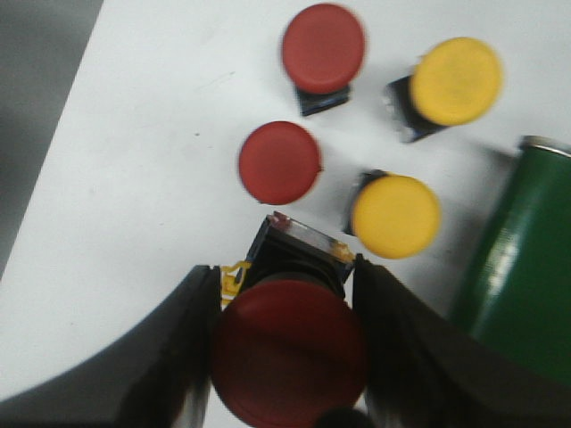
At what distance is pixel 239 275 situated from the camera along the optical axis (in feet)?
0.576

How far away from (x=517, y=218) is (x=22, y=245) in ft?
0.911

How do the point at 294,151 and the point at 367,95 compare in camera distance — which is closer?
the point at 294,151

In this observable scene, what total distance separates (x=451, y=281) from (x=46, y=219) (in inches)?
9.85

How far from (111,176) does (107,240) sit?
0.129 feet

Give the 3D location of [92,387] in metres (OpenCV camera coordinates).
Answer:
(-0.028, 0.028, 0.063)

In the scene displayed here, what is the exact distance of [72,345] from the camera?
10.85 inches

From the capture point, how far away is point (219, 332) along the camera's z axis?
10.6 cm

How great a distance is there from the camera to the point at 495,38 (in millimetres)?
256

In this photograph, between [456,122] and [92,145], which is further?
[92,145]

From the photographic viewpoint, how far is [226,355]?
0.104 meters

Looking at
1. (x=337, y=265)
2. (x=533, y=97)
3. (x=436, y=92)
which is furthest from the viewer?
(x=533, y=97)

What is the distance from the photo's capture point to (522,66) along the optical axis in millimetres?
257

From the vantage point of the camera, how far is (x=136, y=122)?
10.52 inches

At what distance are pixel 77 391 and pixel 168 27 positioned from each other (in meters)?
0.241

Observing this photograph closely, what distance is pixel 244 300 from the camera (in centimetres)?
10.6

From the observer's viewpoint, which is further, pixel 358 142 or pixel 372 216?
pixel 358 142

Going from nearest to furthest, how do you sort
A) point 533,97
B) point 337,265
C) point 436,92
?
point 337,265
point 436,92
point 533,97

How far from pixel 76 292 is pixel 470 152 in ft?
0.835

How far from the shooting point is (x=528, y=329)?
196 millimetres

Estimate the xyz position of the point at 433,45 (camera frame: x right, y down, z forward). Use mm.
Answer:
(86, -87, 258)

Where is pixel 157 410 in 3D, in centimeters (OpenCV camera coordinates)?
(-2.0, 3.4, 7.0)
